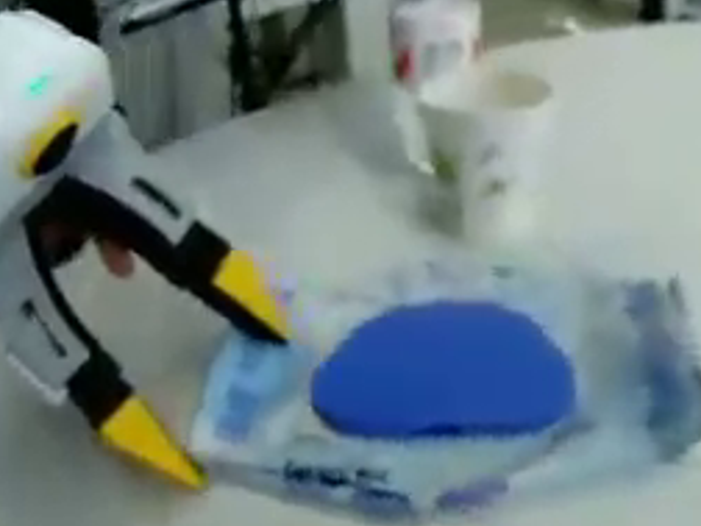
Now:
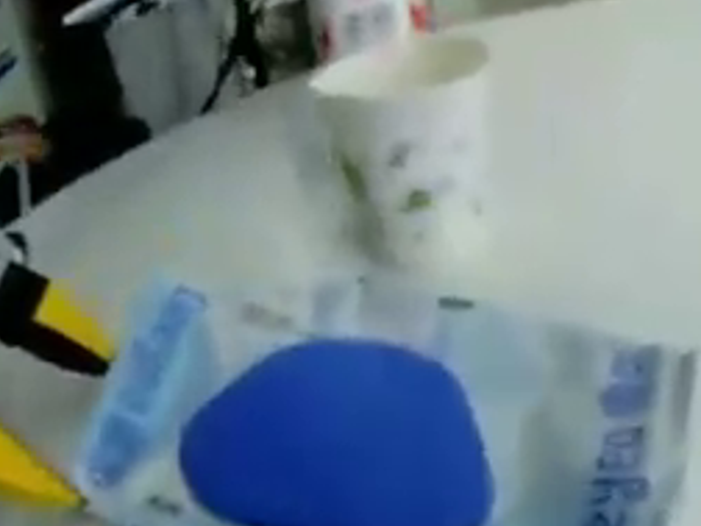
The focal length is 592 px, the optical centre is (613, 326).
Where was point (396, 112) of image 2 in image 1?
[481, 124]
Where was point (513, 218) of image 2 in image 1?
[550, 208]
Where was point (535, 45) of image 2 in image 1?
[541, 73]
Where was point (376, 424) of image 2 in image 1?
[480, 334]
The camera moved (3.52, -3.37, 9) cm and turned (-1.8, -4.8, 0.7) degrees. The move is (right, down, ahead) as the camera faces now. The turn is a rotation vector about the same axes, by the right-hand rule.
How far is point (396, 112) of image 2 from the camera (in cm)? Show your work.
In image 1: (481, 124)
Lens distortion: too large to triangulate
Depth ≈ 18.1 cm
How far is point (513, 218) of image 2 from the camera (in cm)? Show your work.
In image 1: (550, 208)
Lens distortion: small
Corrected for the turn = (550, 208) rotated by (1.8, 4.8, -0.7) degrees = (598, 190)
Disparity in x = 598 - 513 = 85 px
Pixels from centre = 598 - 613 = -15 px
Depth = (focal length * move right - pixels from centre * move ahead) / disparity = (592 * 3.52 - (-15) * 9) / 85 = (2083.84 - (-135)) / 85 = 2218.84 / 85 = 26.1 cm
